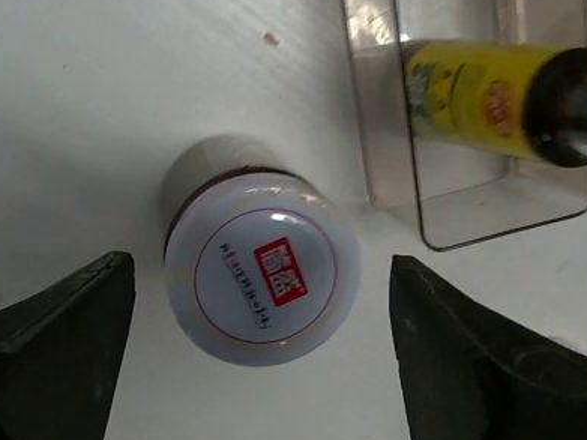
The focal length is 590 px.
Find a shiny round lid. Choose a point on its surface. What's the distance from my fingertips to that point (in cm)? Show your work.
Where the fingertips would meet: at (258, 267), depth ≈ 14.9 cm
Shiny round lid: at (263, 263), depth ≈ 17.7 cm
Ahead = object depth - fingertip depth = 17.7 - 14.9 = 2.8 cm
Right of the fingertips ≈ 0.0 cm
Down from the fingertips ≈ 0.2 cm
Distance = sqrt(ahead^2 + right^2 + down^2) = sqrt(2.8^2 + 0.0^2 + 0.2^2) = 2.8 cm
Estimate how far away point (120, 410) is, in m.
0.284
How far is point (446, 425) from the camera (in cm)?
9.7
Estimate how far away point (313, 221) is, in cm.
17.8
